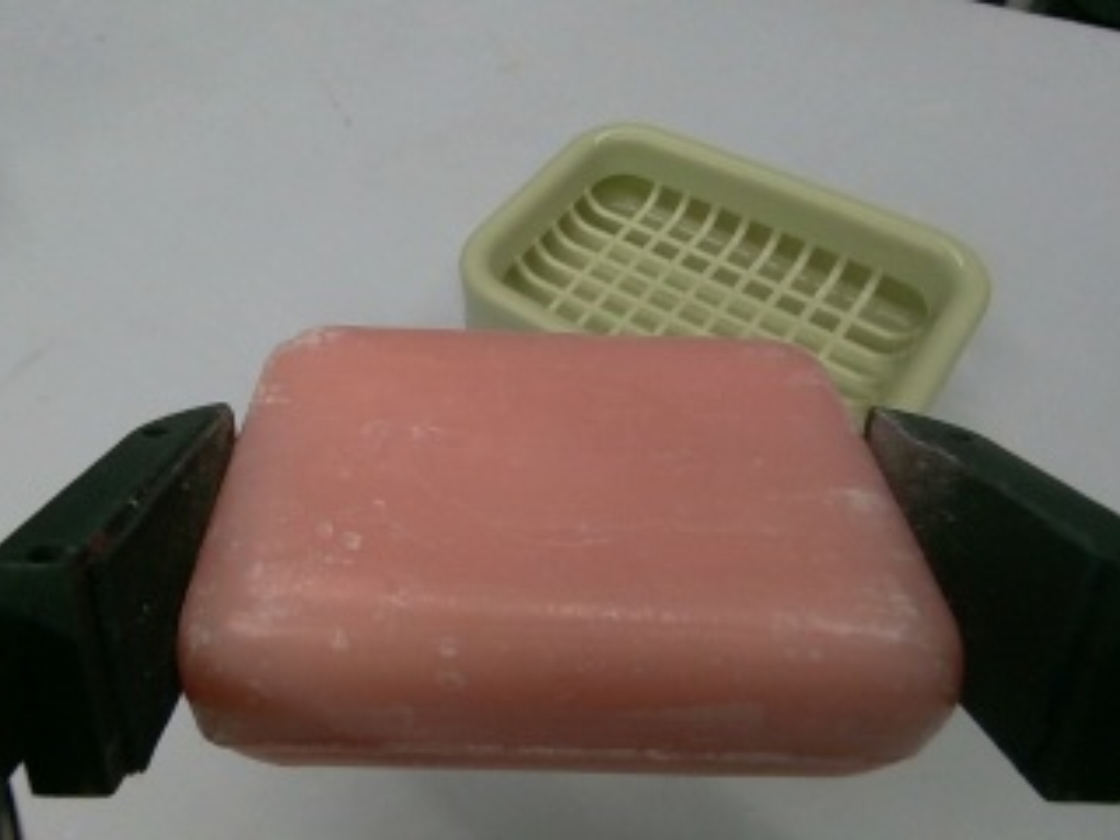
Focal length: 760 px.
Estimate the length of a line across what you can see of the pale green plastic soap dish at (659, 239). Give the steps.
Real span ≈ 12.4 cm
Edges: (498, 212), (975, 322)
Apparent span = √((975 − 498)² + (322 − 212)²) = 490 px
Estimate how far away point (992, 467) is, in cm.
7.7
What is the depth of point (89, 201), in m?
0.296
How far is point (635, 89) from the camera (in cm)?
29.6
